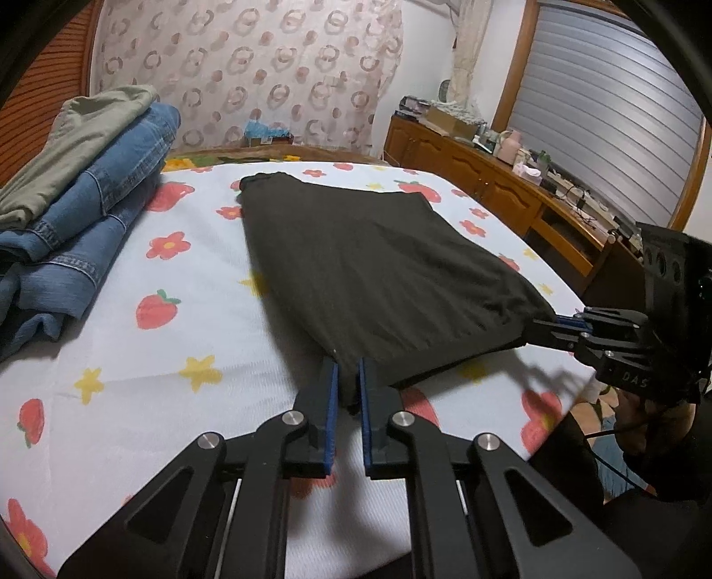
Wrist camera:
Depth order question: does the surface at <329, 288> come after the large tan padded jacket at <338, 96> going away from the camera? Not in the image.
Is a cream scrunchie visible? No.
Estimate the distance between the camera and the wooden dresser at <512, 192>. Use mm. About 1160 mm.
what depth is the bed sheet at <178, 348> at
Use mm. About 131 mm.
